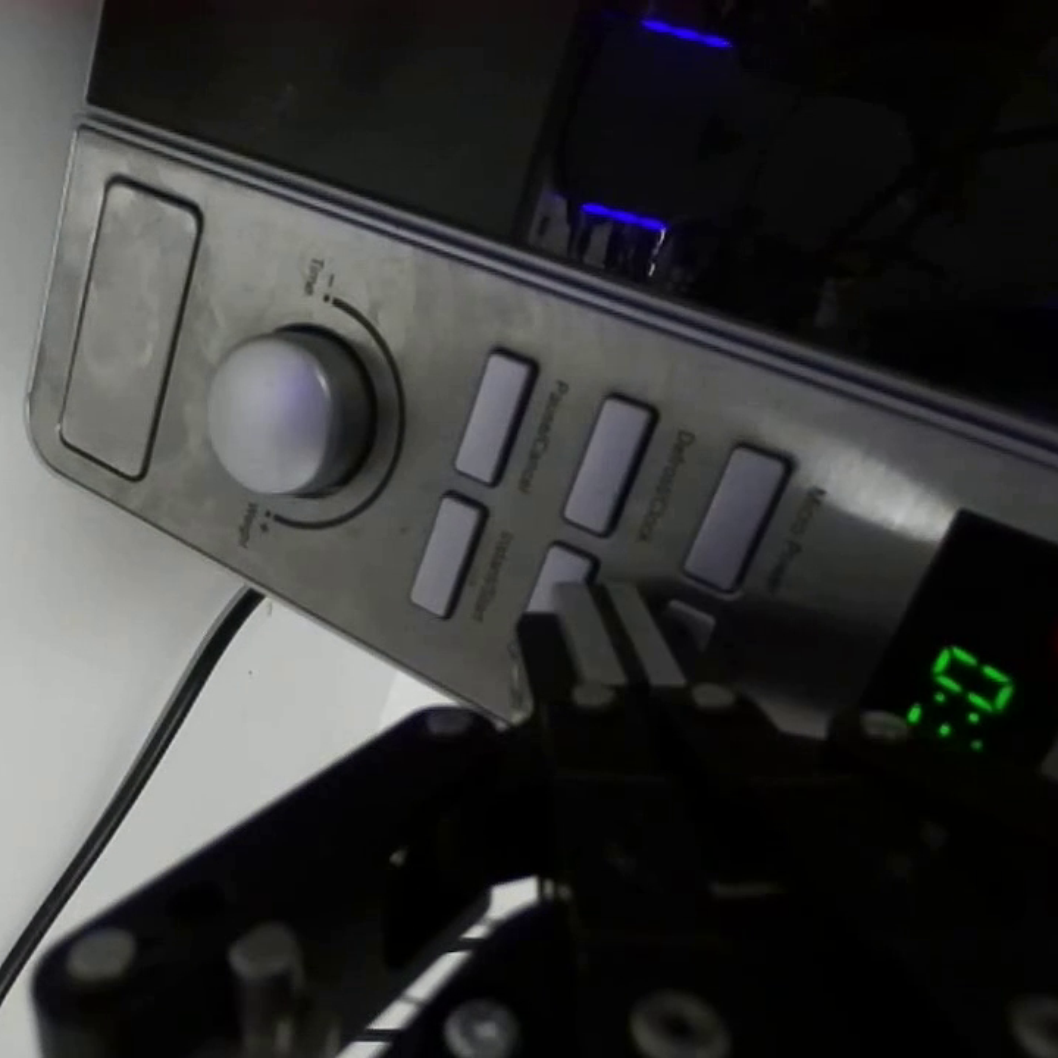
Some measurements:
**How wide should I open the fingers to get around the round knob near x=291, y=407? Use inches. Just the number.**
1.2

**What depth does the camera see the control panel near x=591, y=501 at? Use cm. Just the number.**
16.7

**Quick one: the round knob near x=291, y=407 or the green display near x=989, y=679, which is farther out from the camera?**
round knob

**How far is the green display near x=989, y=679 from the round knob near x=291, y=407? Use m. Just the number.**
0.118

